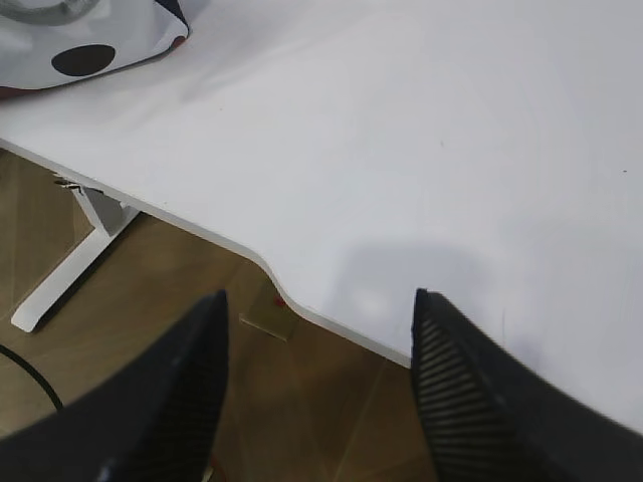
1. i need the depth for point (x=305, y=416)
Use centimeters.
Estimated at 112.8 centimeters.
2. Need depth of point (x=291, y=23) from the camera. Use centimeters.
Its depth is about 54.1 centimeters.
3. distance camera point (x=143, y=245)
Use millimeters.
1403 millimeters from the camera.
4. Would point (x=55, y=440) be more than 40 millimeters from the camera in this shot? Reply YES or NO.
YES.
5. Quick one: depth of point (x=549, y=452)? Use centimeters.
Looks like 6.1 centimeters.
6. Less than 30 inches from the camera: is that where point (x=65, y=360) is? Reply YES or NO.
NO.
